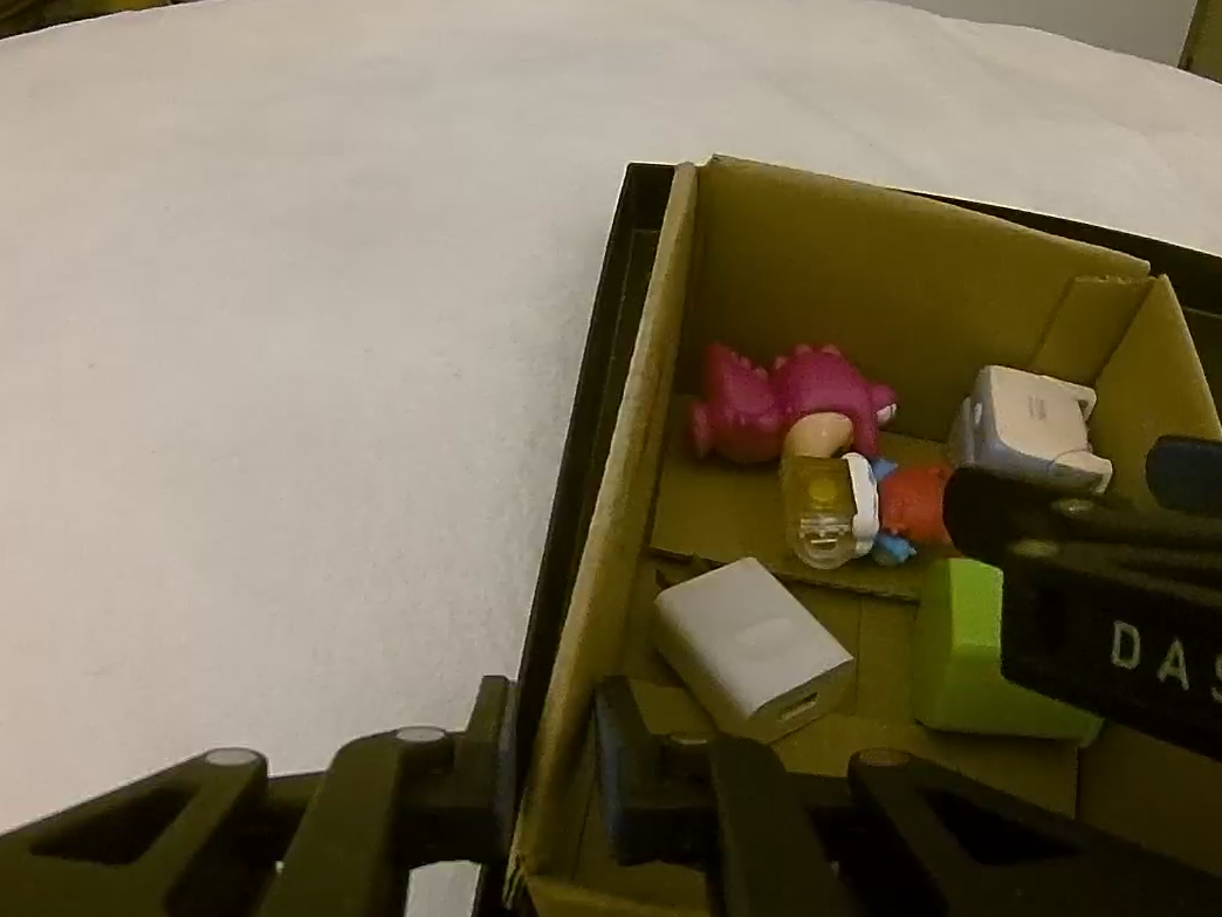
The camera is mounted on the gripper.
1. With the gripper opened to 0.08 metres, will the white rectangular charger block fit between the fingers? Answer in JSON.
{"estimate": true}
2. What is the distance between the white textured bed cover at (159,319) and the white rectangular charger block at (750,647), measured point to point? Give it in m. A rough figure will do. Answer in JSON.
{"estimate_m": 0.29}
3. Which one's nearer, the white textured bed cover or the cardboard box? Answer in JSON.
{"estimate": "cardboard box"}
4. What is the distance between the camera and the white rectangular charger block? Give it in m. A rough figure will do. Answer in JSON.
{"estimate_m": 0.21}
